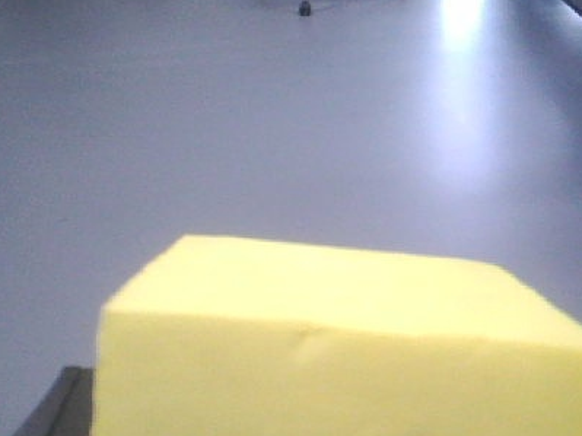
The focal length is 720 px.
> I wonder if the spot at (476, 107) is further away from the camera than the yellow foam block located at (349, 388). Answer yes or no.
yes
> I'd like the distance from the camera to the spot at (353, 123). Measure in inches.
Estimated at 90.5 in.
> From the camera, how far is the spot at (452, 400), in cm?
Roughly 8.0 cm.
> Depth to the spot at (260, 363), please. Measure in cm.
The depth is 8.0 cm.
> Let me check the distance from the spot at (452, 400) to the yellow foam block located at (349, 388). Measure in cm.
I'd say 1.2 cm.
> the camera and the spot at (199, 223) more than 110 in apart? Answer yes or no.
no
